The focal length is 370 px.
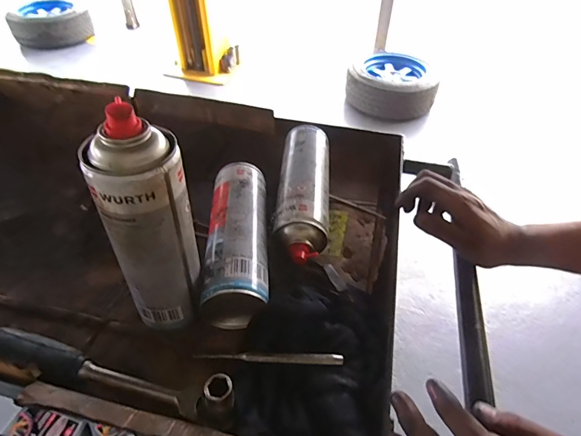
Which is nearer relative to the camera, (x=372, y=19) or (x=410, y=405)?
(x=410, y=405)

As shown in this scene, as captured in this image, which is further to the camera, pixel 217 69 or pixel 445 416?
pixel 217 69

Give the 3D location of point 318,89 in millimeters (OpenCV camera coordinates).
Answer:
(205, -935, 2650)

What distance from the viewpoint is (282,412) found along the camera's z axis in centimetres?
30.8

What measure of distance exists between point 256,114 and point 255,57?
2.059 m

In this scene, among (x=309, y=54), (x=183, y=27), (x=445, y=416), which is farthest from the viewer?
(x=309, y=54)

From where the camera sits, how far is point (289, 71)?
2.545 meters

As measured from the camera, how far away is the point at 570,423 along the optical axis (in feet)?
3.344

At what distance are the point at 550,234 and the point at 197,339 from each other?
388 mm

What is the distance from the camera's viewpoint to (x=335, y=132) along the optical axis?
58.4 centimetres

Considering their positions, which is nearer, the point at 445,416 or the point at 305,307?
the point at 445,416

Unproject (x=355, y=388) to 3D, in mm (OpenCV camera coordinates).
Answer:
(55, 144, 314)

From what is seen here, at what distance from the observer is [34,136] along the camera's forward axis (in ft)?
1.946

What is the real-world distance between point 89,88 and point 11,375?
50.3 centimetres

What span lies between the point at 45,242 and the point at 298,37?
2.319 m

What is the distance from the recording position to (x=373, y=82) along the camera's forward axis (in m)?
2.024

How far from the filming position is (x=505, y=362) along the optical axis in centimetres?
113.5

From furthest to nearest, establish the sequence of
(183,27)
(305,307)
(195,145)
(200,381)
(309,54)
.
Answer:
(309,54), (183,27), (195,145), (305,307), (200,381)

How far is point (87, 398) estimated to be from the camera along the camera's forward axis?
0.948 ft

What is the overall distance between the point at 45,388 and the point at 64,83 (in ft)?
1.782

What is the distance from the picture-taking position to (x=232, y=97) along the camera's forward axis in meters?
2.504

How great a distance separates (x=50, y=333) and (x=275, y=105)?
2481 millimetres

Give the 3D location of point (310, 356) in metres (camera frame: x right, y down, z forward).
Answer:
(0.019, 0.125, 0.336)
